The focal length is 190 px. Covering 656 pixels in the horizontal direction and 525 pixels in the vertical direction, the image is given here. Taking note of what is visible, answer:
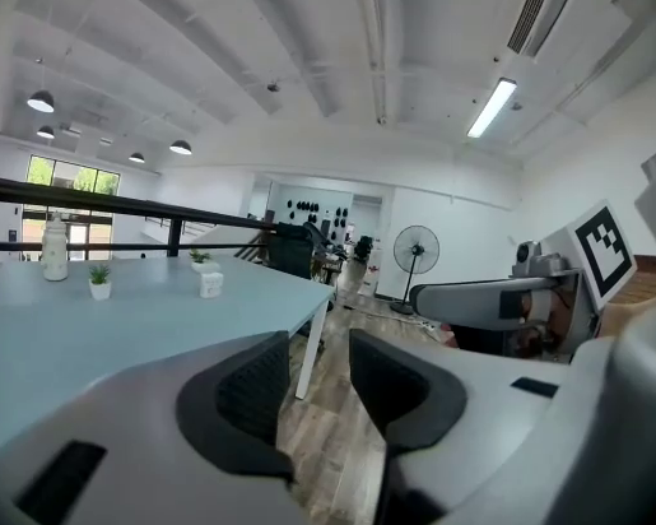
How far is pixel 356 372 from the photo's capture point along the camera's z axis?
4.25 inches

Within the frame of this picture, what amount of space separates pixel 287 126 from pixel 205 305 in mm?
4639

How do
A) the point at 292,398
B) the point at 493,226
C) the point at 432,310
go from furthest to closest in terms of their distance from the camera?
the point at 493,226 > the point at 292,398 > the point at 432,310

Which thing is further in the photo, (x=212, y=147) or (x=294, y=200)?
(x=294, y=200)

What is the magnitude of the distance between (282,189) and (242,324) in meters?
5.992

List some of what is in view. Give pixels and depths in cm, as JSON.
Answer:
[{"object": "container", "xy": [210, 284], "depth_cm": 55.4}]

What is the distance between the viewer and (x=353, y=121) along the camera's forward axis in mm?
3433

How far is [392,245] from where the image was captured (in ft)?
11.611

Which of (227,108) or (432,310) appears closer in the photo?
(432,310)

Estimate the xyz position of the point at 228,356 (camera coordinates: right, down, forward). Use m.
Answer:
(-0.044, 0.044, 0.078)

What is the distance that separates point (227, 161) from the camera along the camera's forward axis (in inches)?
161.89

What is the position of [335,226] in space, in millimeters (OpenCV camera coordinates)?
(230, -1069, 5585)

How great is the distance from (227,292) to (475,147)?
15.340 ft

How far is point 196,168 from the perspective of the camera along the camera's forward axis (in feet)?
14.215

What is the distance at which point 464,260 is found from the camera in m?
3.161

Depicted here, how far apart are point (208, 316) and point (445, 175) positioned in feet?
13.445

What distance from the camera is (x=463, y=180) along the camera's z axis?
3039 mm

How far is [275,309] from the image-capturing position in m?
0.633
